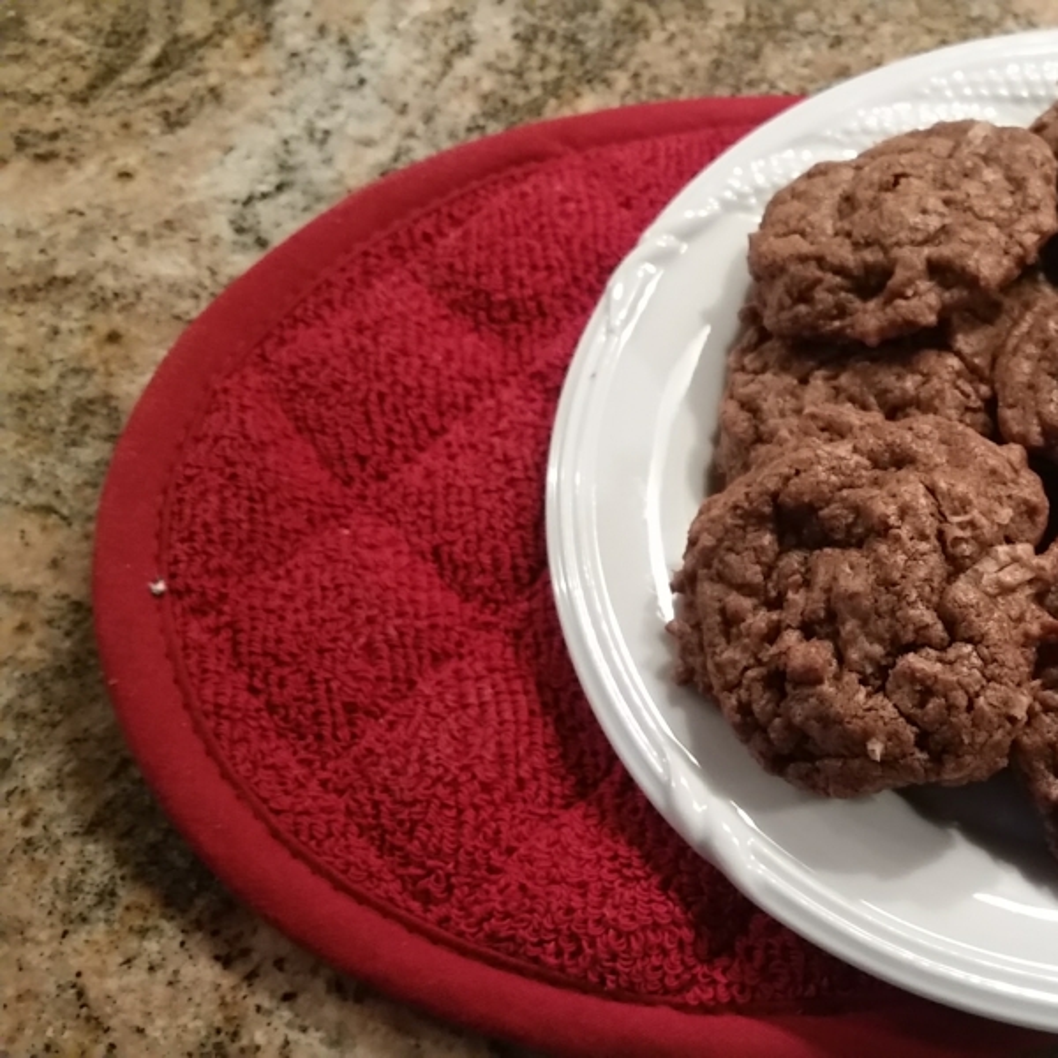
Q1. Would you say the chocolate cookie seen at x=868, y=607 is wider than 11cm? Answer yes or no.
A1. No.

